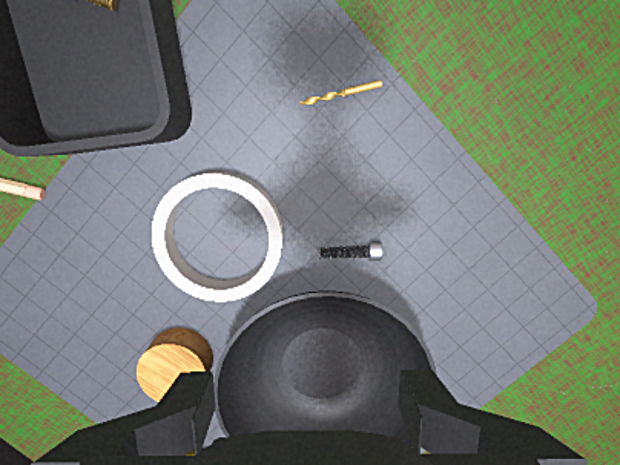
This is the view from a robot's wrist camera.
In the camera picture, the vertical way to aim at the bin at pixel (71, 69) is up.
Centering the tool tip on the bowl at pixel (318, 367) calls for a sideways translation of 1.2 centimetres right.
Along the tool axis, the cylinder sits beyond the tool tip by 17.8 centimetres.
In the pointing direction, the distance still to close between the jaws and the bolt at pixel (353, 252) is 19.9 centimetres.
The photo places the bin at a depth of 29.8 centimetres.
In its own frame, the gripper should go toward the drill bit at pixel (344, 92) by 2.7 centimetres right and 10.9 centimetres up.
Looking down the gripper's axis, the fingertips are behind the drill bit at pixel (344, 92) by 20.7 centimetres.
